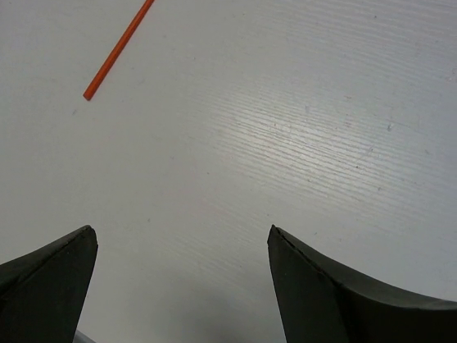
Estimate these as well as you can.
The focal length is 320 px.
<question>fingertips—the orange stick near column 102, row 71 distance (mm)? No need to be exact. Leave out the unit.</question>
<answer>248</answer>
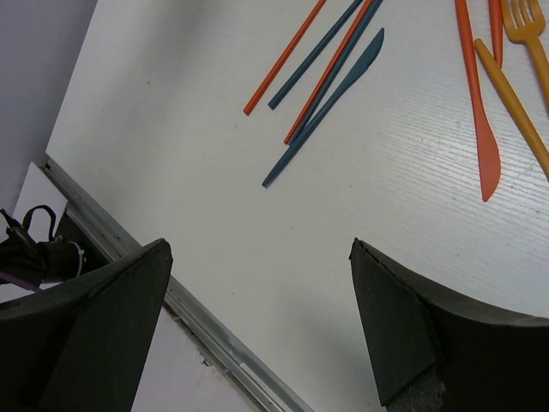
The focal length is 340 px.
<question>fingertips—the blue knife near column 371, row 53 distance (mm)? No need to be exact. Leave out the unit.</question>
<answer>250</answer>
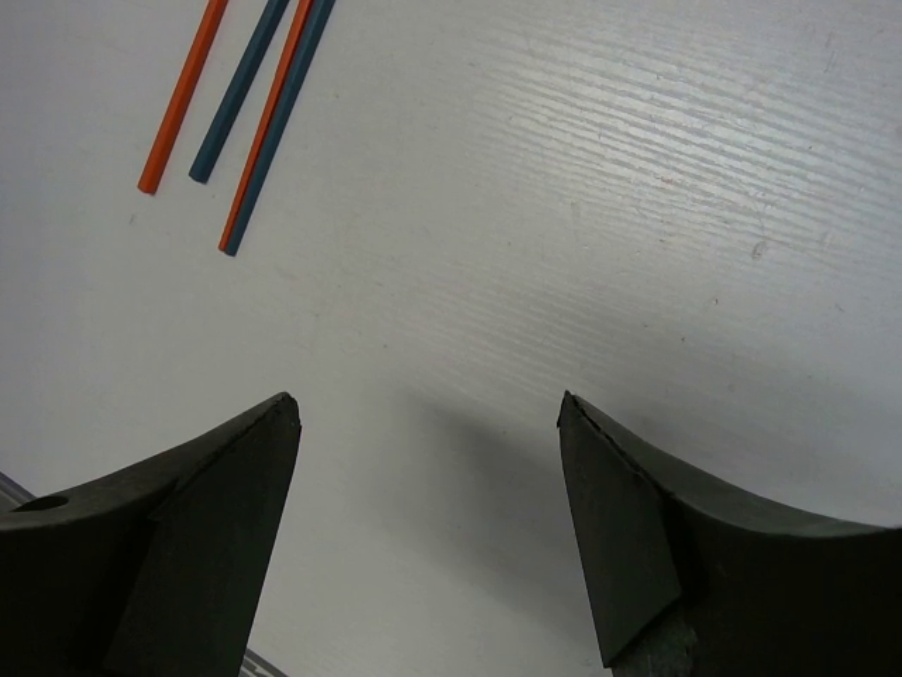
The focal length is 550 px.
<question>fingertips—the orange stick near column 171, row 126 distance (mm)? No need to be exact. Leave out the unit.</question>
<answer>218</answer>
